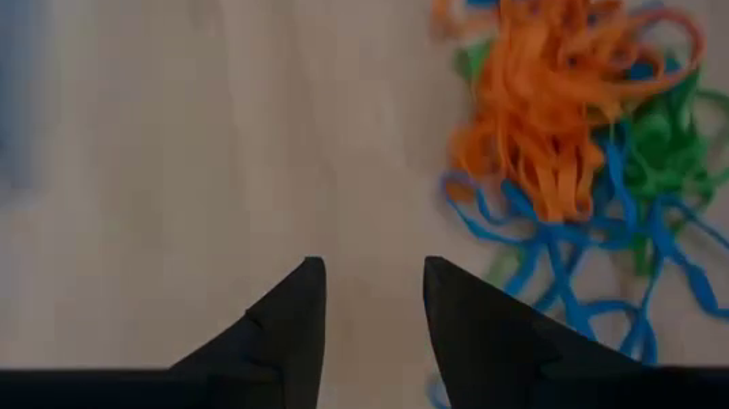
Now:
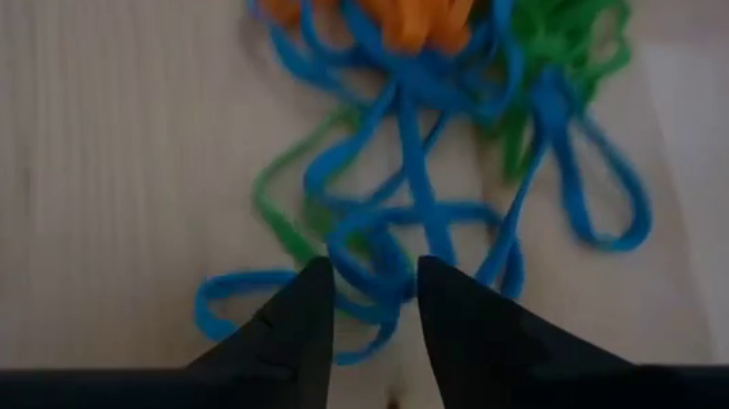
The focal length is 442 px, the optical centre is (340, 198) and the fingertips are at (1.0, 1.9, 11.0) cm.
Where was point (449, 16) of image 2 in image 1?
[577, 197]
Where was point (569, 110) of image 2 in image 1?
[686, 217]
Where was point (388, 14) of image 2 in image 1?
[535, 197]
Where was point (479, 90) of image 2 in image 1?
[605, 230]
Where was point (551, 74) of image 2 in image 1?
[664, 202]
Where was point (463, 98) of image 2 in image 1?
[594, 240]
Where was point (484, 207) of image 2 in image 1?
[621, 301]
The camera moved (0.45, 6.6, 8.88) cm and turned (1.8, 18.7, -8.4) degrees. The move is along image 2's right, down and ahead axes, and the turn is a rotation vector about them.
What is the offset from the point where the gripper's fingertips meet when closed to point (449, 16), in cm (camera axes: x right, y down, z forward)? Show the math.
Same point in image 1: (577, 197)
Lens distortion: small
Without the rotation = (577, 197) rotated by (-1.8, -18.7, 8.4) degrees = (412, 231)
Shift in y = 231 − 16 = 215 px
Pixels from centre = 231 − 198 = 33 px
Depth = (focal length × move down − pixels from centre × move ahead) / shift = (442 × 6.6 − 33 × 8.88) / 215 = (2917.2 − 293.04) / 215 = 2624.16 / 215 = 12.2 cm
Right of the camera = (x − centre x) × depth / focal length = (449 − 340) × 12.2 / 442 = 3.0 cm
Down from the camera = (y − centre y) × depth / focal length = (16 − 198) × 12.2 / 442 = -5.0 cm
Offset = (right, down, depth) − fingertips = (3.0, -5.0, 12.2) − (1.0, 1.9, 11.0) = (2.0, -6.9, 1.2) cm
Between the fingers? no
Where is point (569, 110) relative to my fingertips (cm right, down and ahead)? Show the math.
Same point in image 1: (686, 217)
Lens distortion: small
Without the rotation = (686, 217) rotated by (-1.8, -18.7, 8.4) degrees = (490, 259)
Shift in y = 259 − 110 = 149 px
Pixels from centre = 259 − 198 = 61 px
Depth = (focal length × move down − pixels from centre × move ahead) / shift = (442 × 6.6 − 61 × 8.88) / 149 = (2917.2 − 541.68) / 149 = 2375.52 / 149 = 15.9 cm
Right of the camera = (x − centre x) × depth / focal length = (569 − 340) × 15.9 / 442 = 8.2 cm
Down from the camera = (y − centre y) × depth / focal length = (110 − 198) × 15.9 / 442 = -3.2 cm
Offset = (right, down, depth) − fingertips = (8.2, -3.2, 15.9) − (1.0, 1.9, 11.0) = (7.2, -5.1, 4.9) cm
Between the fingers? no
